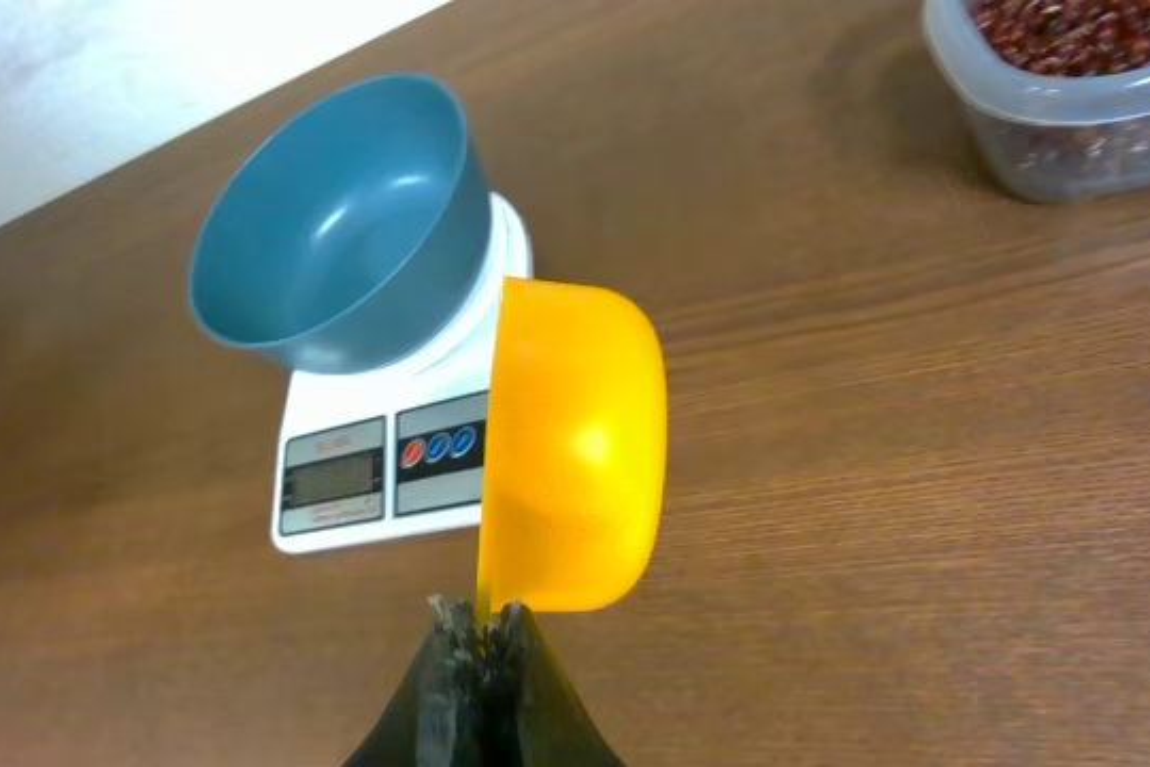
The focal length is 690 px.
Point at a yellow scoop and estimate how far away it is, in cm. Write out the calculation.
Pixel: (573, 480)
Endpoints: (565, 611), (585, 288)
Apparent span = sqrt((585 - 565)^2 + (611 - 288)^2) = 324 px
Physical span: about 5.2 cm
Distance = focal length * physical span / apparent span = 690 * 5.2 / 324 = 11.1 cm
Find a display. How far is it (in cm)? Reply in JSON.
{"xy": [326, 480], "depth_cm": 36.6}
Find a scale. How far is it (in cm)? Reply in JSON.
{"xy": [384, 427], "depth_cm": 36.1}
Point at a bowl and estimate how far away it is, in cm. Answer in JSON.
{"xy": [346, 231], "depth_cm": 41.9}
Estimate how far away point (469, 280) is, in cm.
33.4
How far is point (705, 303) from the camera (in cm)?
33.4
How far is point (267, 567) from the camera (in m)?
0.379
